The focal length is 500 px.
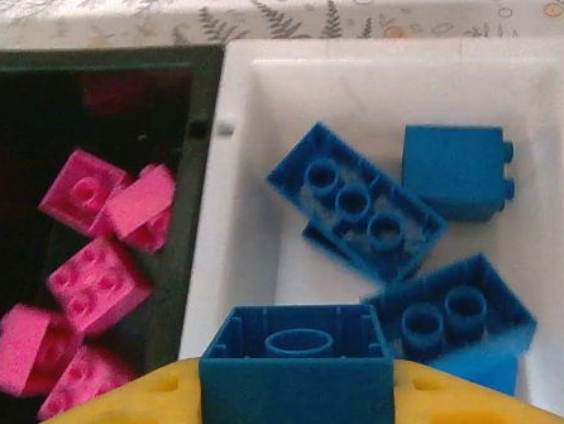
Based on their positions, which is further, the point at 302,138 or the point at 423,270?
the point at 423,270

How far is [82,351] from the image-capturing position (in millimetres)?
215

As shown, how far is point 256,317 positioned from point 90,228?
0.145 metres

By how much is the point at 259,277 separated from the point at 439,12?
0.552ft

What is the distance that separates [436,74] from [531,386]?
112 mm

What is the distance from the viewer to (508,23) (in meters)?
0.243

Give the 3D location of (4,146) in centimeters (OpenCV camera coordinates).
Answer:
(-12.4, -2.9, 22.0)

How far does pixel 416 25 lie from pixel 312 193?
4.89 inches

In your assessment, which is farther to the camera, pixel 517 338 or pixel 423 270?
pixel 423 270

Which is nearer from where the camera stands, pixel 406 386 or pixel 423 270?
pixel 406 386

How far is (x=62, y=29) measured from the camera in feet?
0.980

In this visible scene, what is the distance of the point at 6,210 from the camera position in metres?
0.223

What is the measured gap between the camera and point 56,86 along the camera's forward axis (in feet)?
0.661

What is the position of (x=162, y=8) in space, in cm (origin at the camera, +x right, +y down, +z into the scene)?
(-7.0, -12.0, 28.9)

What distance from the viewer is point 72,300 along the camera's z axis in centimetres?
21.7

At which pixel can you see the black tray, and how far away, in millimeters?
(73, 62), 189 millimeters

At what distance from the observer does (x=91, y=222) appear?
0.763ft

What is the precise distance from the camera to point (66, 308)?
0.730 ft
